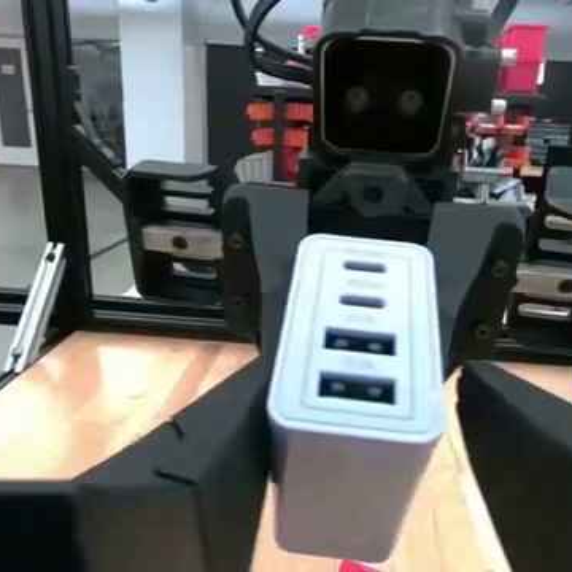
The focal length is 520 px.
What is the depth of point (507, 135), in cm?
202.8
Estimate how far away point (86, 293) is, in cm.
61.0
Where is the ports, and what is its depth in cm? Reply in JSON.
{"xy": [358, 343], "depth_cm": 9.6}
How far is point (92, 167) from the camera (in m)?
0.560
